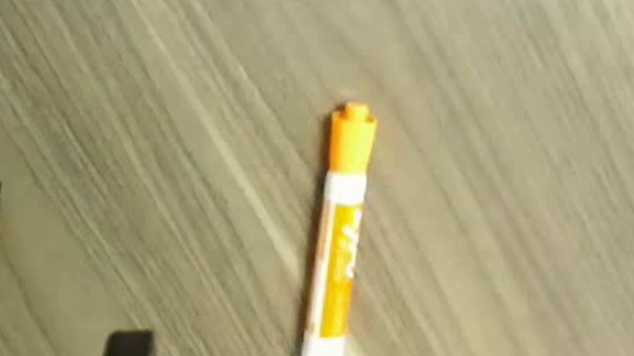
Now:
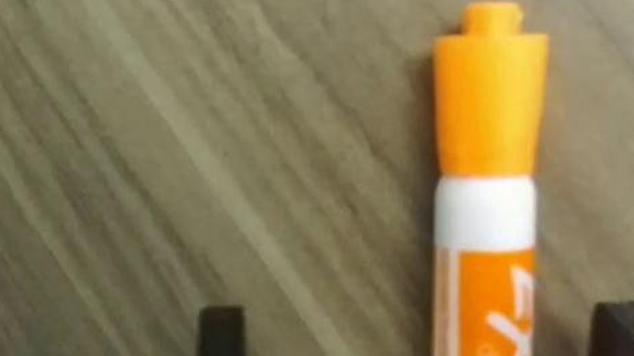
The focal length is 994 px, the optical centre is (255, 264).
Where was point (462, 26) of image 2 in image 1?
[343, 110]
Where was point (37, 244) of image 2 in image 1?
[139, 182]
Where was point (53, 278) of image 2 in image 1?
[146, 198]
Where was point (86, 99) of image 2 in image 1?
[171, 119]
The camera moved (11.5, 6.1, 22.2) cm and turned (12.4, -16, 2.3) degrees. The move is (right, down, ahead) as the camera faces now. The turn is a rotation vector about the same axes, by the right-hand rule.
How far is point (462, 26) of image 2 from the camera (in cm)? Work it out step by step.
In image 1: (343, 110)
Lens distortion: small
Corrected for the turn = (343, 110) rotated by (-12.4, 16, -2.3) degrees = (634, 315)
Parallax in y = 315 - 26 = 289 px
Pixels from centre = 315 - 264 = 51 px
Depth = (focal length * move down - pixels from centre * move ahead) / parallax = (994 * 6.1 - 51 * 22.2) / 289 = (6063.4 - 1132.2) / 289 = 4931.2 / 289 = 17.1 cm
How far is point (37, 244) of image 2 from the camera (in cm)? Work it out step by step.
In image 1: (139, 182)
Lens distortion: small
Corrected for the turn = (139, 182) rotated by (-12.4, 16, -2.3) degrees = (421, 399)
Parallax in x = 421 - 37 = 384 px
Pixels from centre = 421 - 255 = 166 px
Depth = (focal length * move right - pixels from centre * move ahead) / parallax = (994 * 11.5 - 166 * 22.2) / 384 = (11431 - 3685.2) / 384 = 7745.8 / 384 = 20.2 cm
